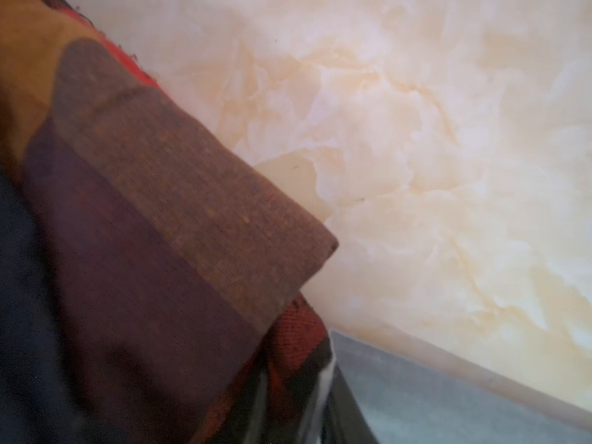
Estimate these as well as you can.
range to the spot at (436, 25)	101 millimeters
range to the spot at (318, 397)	72 millimeters
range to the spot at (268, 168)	108 millimeters
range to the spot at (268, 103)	108 millimeters
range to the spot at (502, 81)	98 millimeters
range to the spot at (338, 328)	104 millimeters
